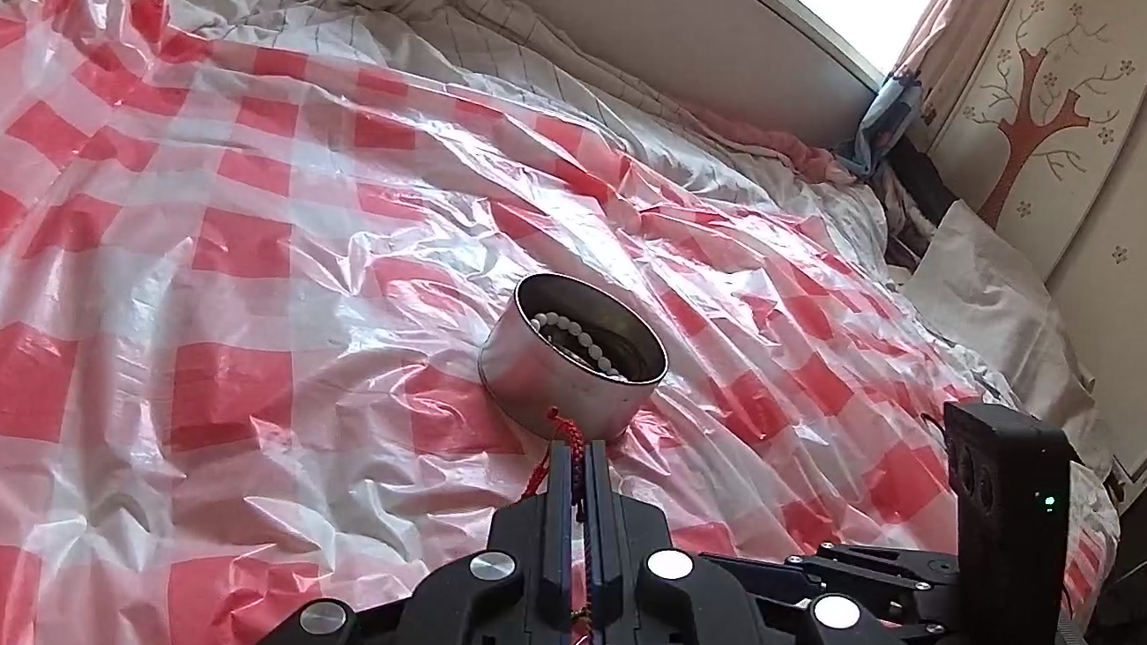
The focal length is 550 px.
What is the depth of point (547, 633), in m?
0.068
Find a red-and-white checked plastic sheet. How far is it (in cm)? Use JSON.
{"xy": [185, 293], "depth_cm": 21.9}
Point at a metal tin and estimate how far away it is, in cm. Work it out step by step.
Pixel: (528, 373)
Edges: (499, 319), (641, 407)
Size in the image = sqrt((641 - 499)^2 + (407 - 319)^2) = 167 px
True size ≈ 8.9 cm
Depth = focal length * true size / size in the image = 550 * 8.9 / 167 = 29.3 cm
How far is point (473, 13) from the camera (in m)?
0.919
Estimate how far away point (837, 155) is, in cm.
130.7
